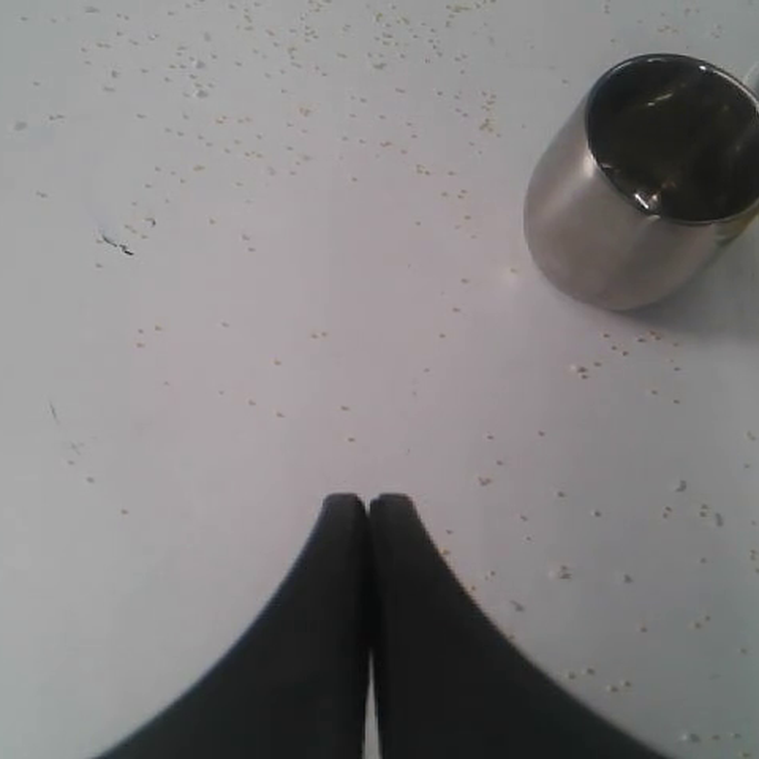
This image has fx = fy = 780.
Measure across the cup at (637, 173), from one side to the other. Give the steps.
Physical size ≈ 6.7 cm
Edge pixels: (574, 110), (717, 253)
Apparent size = √((717 − 574)² + (253 − 110)²) = 202 px
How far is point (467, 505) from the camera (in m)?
0.276
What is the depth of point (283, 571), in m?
0.261
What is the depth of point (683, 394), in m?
0.300
